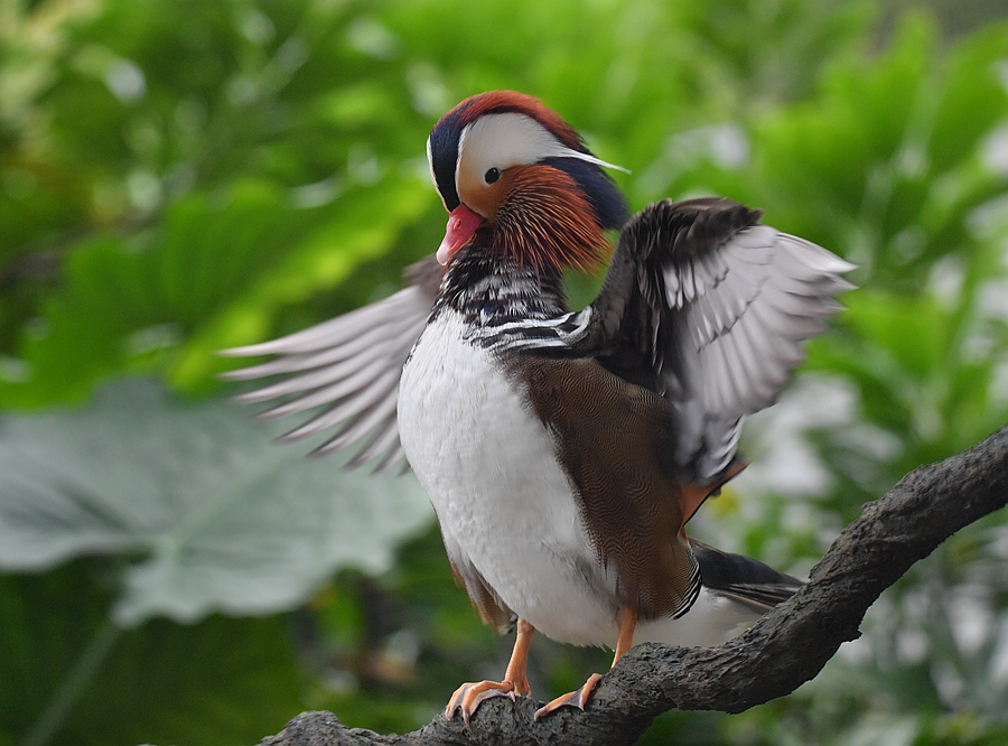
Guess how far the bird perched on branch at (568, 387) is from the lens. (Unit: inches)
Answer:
29.8
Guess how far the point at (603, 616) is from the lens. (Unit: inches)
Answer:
31.4
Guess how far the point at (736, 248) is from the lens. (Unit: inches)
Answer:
28.5
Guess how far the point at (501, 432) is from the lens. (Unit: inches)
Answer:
29.6
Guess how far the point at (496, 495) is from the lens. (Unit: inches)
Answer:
29.6
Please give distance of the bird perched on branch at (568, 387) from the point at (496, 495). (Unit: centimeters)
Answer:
6.4
